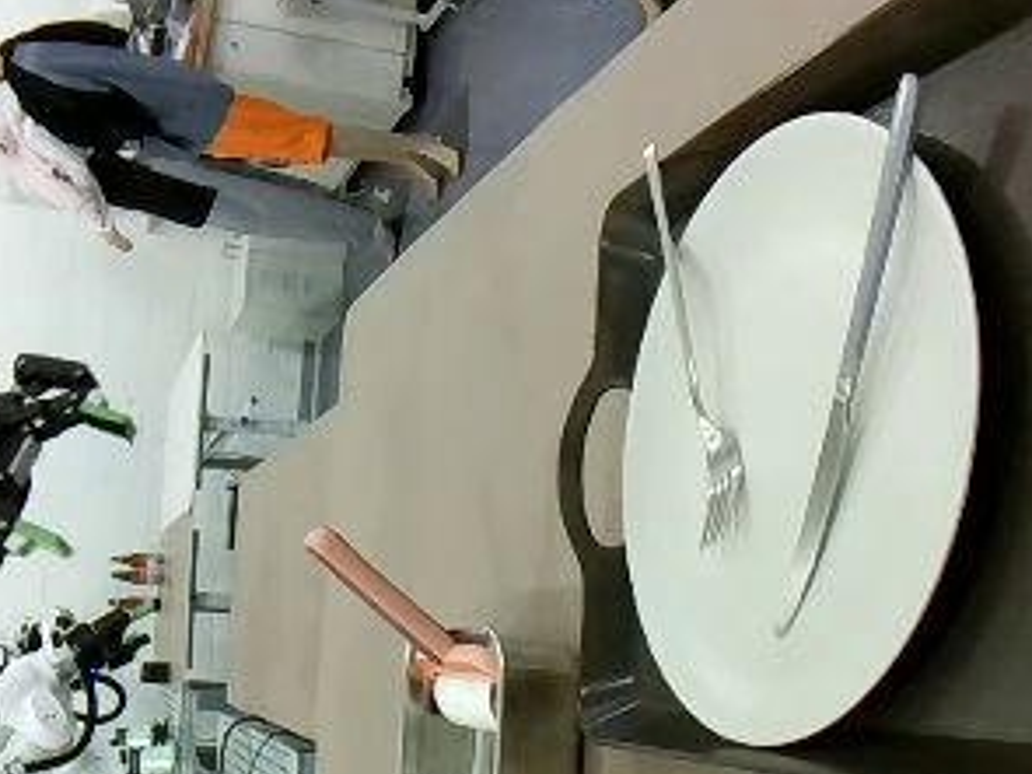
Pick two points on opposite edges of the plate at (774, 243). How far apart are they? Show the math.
Real size ≈ 25.6 cm
Opposite edges: (752, 745), (848, 118)
Size in pixels = sqrt((848 - 752)^2 + (745 - 118)^2) = 634 px
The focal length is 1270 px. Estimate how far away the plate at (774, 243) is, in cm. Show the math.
Depth = focal length * real size / size in pixels = 1270 * 25.6 / 634 = 51.3 cm
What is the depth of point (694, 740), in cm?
57.0
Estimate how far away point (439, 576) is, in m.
0.988
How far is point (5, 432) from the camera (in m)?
0.800
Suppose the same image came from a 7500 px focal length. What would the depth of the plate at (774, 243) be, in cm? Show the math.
Depth = focal length * real size / size in pixels = 7500 * 25.6 / 634 = 302.8 cm
